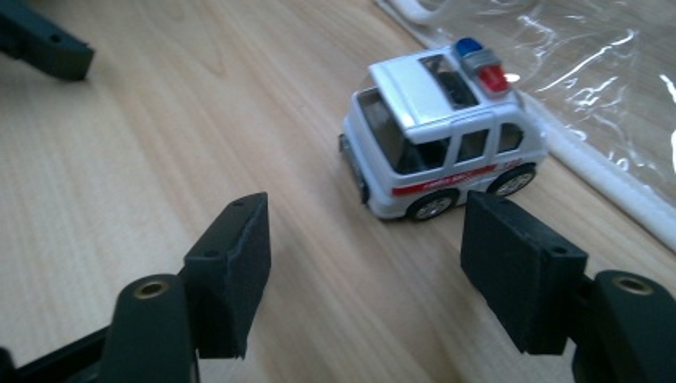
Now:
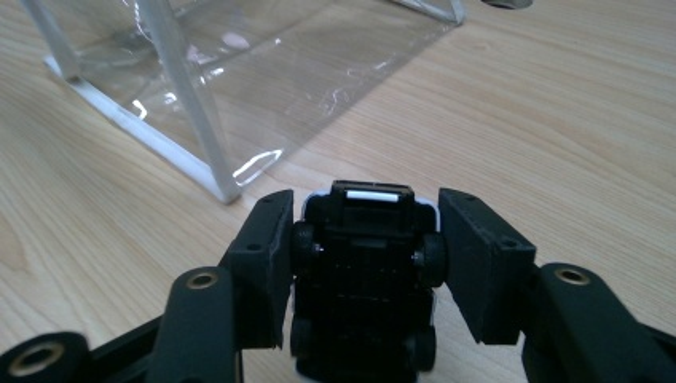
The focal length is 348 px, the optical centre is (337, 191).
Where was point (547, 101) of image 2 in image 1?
out of view
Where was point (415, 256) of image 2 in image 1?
moved
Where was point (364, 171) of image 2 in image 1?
out of view
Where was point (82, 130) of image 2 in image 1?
hidden
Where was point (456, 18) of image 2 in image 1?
out of view
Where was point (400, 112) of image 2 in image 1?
out of view
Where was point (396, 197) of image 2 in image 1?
out of view
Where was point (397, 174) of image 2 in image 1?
out of view
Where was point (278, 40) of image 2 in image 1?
out of view
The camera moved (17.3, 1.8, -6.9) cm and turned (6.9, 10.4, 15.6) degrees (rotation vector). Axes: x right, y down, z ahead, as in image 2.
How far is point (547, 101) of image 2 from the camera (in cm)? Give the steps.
Match in image 1: out of view, so can't triangulate
Depth by eye ≈ 22.5 cm
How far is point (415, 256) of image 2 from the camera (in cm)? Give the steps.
Match in image 1: it moved, so can't triangulate
Depth by eye ≈ 9.2 cm
